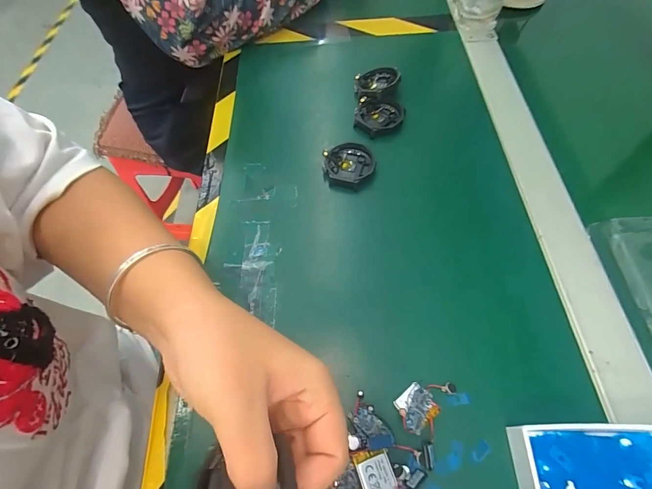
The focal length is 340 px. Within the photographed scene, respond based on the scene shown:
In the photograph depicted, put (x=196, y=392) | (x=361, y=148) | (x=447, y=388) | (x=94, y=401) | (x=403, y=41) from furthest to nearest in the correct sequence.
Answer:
(x=403, y=41) → (x=361, y=148) → (x=94, y=401) → (x=447, y=388) → (x=196, y=392)

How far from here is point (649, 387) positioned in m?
0.227

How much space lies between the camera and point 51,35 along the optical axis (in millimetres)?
1817

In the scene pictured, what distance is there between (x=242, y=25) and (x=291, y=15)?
0.071 metres

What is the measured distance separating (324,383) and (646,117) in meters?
0.862

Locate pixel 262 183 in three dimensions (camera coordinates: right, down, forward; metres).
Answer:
(-0.062, -0.060, 0.334)

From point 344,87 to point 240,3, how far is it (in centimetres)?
17.5

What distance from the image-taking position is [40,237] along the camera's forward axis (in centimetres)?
23.5

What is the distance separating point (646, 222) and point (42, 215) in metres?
0.463

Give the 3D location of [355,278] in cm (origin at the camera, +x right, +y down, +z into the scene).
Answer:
(5.5, 6.3, 63.2)

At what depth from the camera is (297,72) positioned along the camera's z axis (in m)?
0.481

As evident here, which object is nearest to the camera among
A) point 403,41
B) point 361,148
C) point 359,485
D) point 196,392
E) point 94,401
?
point 196,392

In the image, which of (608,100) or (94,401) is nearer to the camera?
(94,401)

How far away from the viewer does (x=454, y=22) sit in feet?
1.449

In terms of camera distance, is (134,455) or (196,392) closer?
(196,392)

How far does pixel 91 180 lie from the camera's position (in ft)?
0.816

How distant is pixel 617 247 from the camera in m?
0.279

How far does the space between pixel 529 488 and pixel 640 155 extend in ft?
2.498

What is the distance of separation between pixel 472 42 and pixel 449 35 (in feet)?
0.104

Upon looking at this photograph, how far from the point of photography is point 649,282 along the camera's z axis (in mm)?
272

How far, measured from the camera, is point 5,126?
0.225 m

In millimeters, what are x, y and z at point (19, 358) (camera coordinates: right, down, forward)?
(-159, 59, 176)

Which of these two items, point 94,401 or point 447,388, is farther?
point 94,401
